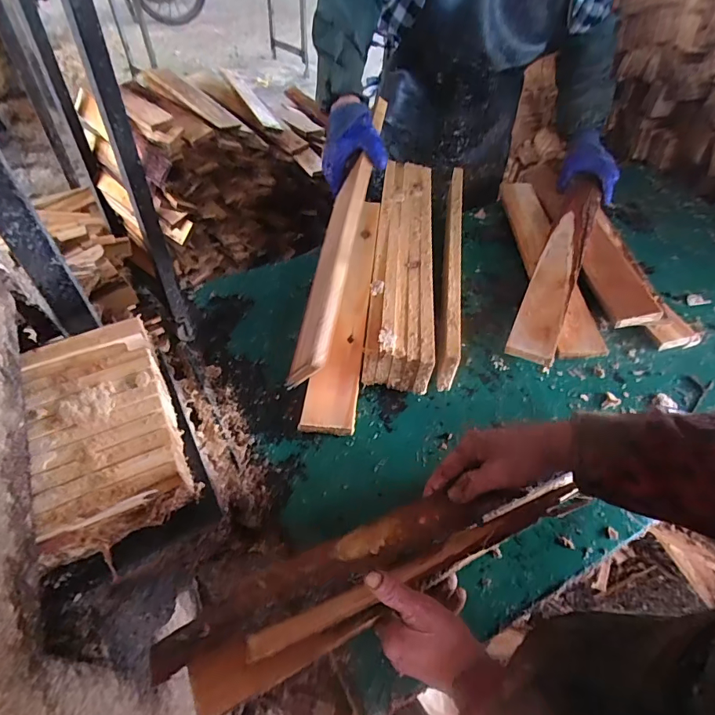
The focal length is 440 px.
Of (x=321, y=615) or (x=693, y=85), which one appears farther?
(x=693, y=85)

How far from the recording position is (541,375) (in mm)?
689

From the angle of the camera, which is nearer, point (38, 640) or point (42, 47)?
point (38, 640)

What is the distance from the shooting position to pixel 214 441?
581 millimetres

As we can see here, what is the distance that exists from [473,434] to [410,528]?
0.12m

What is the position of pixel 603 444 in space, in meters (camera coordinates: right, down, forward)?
(0.242, 0.086, 0.435)

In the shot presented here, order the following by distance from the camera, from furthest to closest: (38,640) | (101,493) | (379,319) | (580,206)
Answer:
(580,206) > (379,319) > (101,493) > (38,640)

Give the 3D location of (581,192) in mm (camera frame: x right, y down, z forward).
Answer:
(471, -347, 927)

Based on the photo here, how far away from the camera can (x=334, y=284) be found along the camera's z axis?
0.60 metres

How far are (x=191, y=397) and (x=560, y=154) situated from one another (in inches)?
59.71

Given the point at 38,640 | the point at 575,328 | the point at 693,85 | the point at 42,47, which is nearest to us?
the point at 38,640

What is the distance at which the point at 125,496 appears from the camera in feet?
1.46

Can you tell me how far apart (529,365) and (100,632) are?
0.65m

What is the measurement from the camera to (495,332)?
0.75m

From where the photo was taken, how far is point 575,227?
0.84 meters

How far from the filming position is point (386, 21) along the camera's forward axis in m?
0.90

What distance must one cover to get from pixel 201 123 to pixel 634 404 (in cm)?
134.5

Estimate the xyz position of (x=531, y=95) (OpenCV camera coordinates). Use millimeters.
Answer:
(579, -875, 1471)

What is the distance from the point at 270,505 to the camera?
546 mm

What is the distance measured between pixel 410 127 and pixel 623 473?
0.88m

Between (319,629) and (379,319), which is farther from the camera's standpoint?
(379,319)

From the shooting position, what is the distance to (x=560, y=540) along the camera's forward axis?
534 mm

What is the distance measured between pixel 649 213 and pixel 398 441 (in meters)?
0.88
